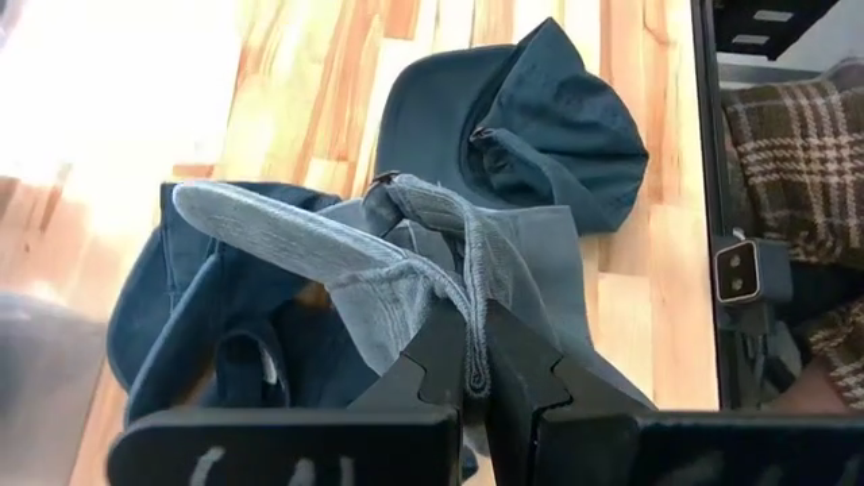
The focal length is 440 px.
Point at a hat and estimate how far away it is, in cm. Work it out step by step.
Pixel: (508, 127)
Endpoints: (398, 80), (644, 147)
Size in the image = √((644 − 398)² + (147 − 80)²) = 255 px
Actual size ≈ 22.4 cm
Distance from the camera = focal length × actual size ÷ size in the image = 440 × 22.4 ÷ 255 = 38.7 cm
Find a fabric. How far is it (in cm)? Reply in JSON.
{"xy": [797, 120], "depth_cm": 53.7}
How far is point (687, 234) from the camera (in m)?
0.385
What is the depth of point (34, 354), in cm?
35.3
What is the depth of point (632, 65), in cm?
44.2
